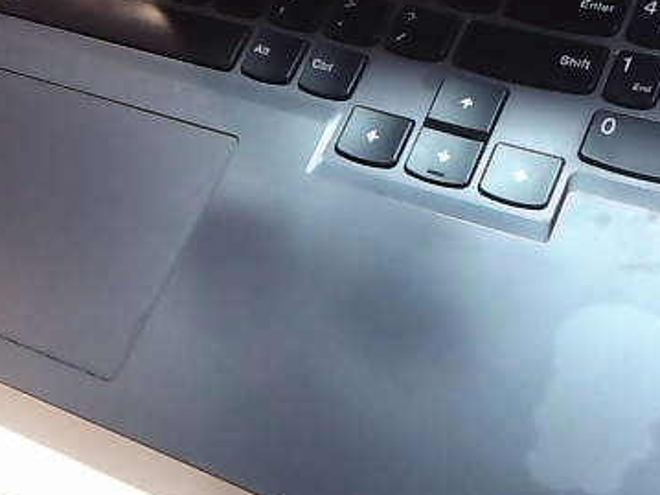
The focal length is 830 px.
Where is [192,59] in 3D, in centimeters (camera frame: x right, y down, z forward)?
(-4.1, -5.5, 25.4)

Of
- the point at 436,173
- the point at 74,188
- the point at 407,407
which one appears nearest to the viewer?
the point at 407,407

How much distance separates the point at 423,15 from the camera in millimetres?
240

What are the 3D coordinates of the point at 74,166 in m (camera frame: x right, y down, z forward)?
(-0.074, -0.023, 0.247)

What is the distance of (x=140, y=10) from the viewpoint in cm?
26.6

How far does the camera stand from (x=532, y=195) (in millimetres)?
208

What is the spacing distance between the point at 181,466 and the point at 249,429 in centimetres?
2.9

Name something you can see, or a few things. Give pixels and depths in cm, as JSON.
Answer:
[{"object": "laptop", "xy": [363, 319], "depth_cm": 20.5}]

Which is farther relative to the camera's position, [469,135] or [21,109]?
[21,109]

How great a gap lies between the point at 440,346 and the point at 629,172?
0.208 feet

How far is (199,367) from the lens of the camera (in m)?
0.21

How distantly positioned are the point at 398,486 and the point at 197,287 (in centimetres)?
7.5

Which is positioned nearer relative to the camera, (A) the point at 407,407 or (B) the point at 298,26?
(A) the point at 407,407

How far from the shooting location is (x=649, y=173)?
0.665 ft

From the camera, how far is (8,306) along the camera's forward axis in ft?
0.76

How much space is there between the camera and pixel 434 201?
21.5 cm

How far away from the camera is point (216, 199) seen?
231 mm
